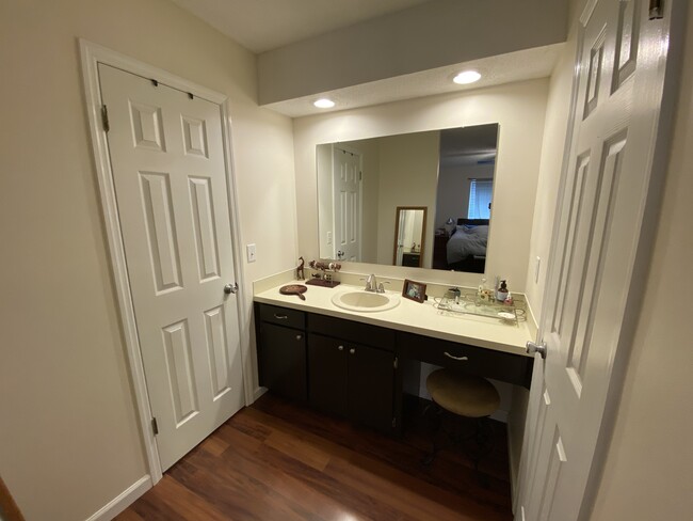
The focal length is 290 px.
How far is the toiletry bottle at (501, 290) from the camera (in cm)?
173.4
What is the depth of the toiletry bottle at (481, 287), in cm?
181.4
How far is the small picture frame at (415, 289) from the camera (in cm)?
199.0
